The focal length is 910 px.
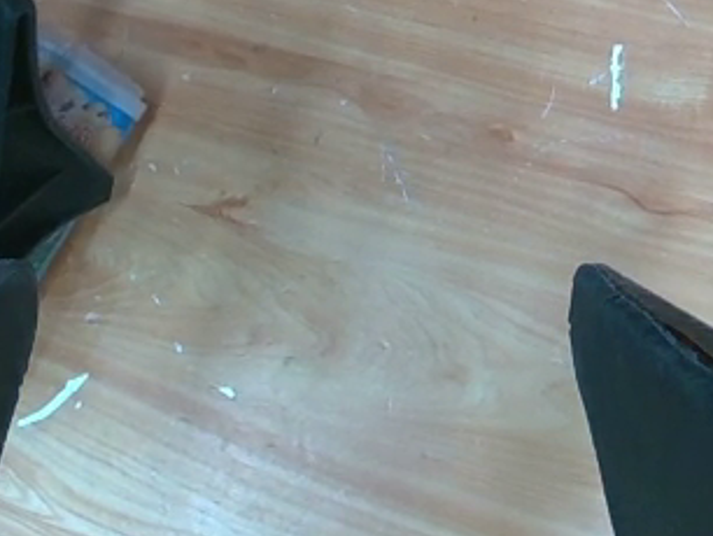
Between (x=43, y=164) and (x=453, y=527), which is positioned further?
(x=453, y=527)

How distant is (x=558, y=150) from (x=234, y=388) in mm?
149

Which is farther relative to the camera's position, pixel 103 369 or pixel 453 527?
pixel 103 369

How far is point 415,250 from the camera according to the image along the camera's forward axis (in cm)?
33.9

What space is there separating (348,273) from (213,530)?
10.4 centimetres

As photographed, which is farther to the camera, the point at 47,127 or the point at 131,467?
the point at 131,467

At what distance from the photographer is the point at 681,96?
0.328 m

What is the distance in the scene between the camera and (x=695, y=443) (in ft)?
0.332

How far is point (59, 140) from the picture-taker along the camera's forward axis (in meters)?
0.295

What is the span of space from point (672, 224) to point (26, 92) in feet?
0.721

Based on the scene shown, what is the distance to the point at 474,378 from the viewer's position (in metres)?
0.327

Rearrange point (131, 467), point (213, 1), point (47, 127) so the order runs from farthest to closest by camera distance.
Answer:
point (213, 1) > point (131, 467) > point (47, 127)

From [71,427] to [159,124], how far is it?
0.125m

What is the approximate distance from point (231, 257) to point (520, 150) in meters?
0.118

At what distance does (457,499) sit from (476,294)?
2.79 inches

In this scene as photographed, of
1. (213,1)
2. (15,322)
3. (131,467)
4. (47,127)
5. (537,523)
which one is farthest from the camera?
(213,1)

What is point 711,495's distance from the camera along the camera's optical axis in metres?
0.098

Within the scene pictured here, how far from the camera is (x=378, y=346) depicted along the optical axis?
0.336m

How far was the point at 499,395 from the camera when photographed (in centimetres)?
32.4

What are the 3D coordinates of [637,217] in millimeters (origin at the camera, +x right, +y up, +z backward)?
(100, 18, -324)

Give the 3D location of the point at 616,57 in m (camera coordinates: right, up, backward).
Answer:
(0.098, 0.079, -0.336)

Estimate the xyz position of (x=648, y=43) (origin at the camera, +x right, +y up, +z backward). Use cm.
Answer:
(11.0, 8.4, -33.4)

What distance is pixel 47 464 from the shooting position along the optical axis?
13.94 inches
